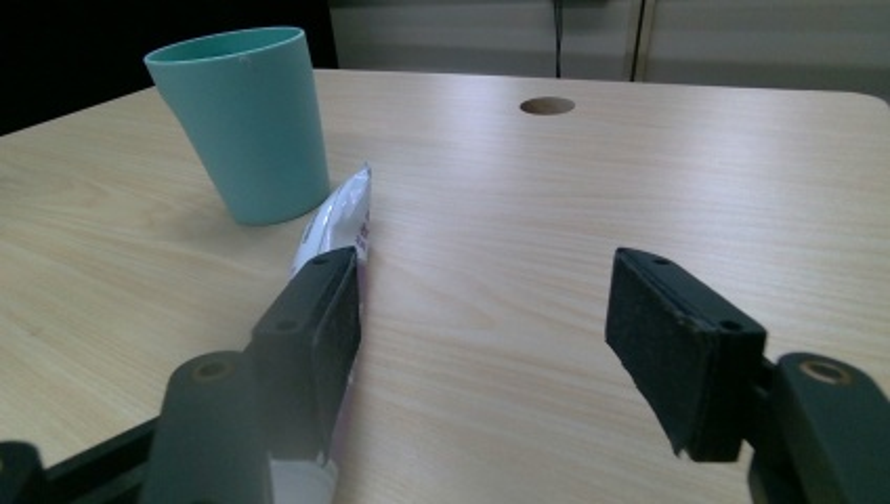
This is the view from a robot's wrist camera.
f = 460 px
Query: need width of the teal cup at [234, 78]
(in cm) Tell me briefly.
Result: Edge to edge, the teal cup at [234, 78] spans 7.1cm.
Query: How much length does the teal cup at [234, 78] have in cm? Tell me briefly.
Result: The physical length of the teal cup at [234, 78] comes to roughly 12.3cm.
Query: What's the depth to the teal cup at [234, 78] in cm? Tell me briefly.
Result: The z-distance from the camera to the teal cup at [234, 78] is 22.5cm.
